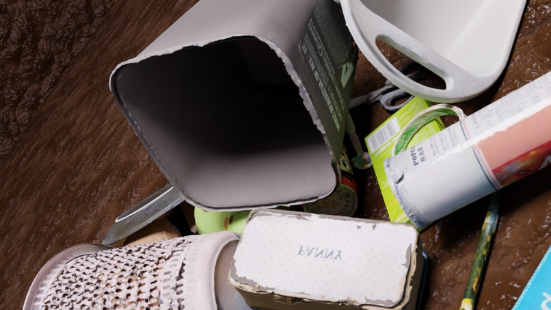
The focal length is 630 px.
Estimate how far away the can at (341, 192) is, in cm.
71.1
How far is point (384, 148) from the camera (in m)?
0.636
